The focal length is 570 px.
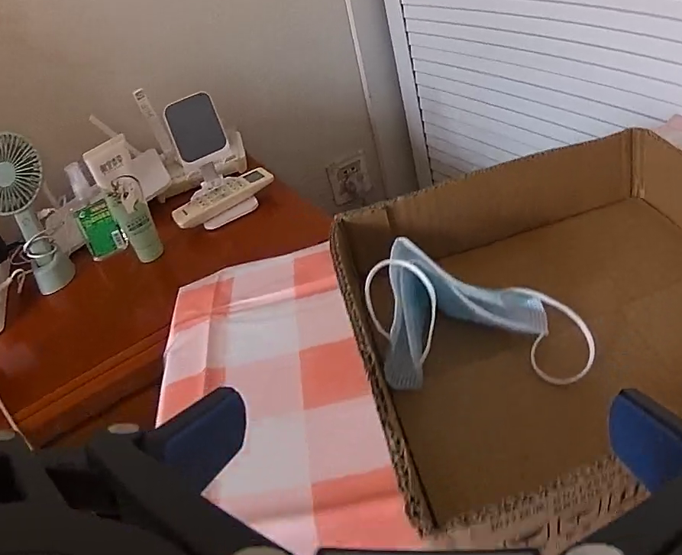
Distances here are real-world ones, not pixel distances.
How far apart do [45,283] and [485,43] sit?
70.4cm

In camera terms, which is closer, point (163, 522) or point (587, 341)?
point (163, 522)

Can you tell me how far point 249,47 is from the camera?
0.90 meters

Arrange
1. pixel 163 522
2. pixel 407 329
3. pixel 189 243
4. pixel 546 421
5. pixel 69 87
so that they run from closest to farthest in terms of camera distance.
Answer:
pixel 163 522 → pixel 546 421 → pixel 407 329 → pixel 189 243 → pixel 69 87

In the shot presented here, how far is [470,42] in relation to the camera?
2.639ft

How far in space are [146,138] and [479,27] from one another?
1.817 feet

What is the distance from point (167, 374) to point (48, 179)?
22.26 inches

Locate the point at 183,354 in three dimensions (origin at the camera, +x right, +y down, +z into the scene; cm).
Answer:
(-12.5, 6.0, 43.6)

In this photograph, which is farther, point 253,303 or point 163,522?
point 253,303

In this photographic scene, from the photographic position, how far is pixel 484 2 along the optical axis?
72.9cm

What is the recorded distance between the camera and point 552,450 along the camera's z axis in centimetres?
26.8

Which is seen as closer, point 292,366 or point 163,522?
point 163,522

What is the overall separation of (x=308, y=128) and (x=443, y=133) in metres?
0.25

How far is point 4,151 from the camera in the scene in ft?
2.01

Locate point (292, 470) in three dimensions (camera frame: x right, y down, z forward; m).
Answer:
(-0.031, 0.114, 0.324)

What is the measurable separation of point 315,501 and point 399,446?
103 mm

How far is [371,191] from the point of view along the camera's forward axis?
1146 mm

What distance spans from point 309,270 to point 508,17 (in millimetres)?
492

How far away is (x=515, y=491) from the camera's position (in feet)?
0.84

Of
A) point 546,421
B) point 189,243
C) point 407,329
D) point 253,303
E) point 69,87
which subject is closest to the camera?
point 546,421

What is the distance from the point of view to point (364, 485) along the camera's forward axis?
0.30 meters

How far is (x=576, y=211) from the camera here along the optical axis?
1.390 feet

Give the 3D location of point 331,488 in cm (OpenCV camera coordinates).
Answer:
(-0.8, 11.9, 30.7)
